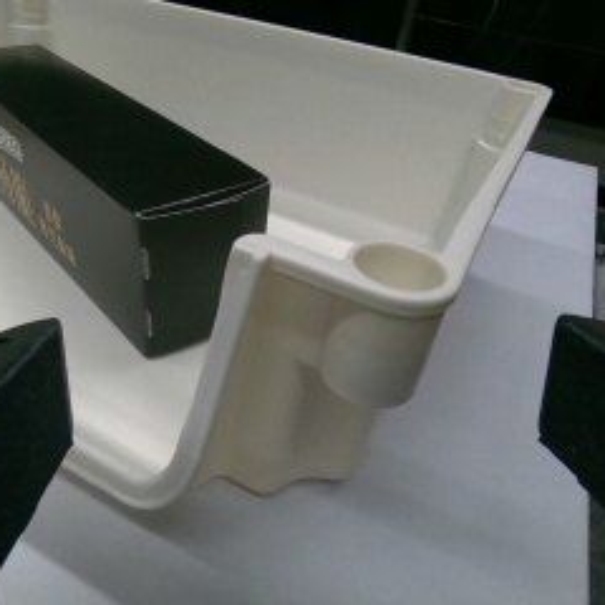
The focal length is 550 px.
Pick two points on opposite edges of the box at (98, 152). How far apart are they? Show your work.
True size ≈ 6.9 cm
Endpoints: (45, 246), (130, 97)
Size in the image = √((130 - 45)² + (246 - 97)²) = 172 px
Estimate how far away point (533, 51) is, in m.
1.68
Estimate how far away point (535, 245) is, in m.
0.29
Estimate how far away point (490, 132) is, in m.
0.23
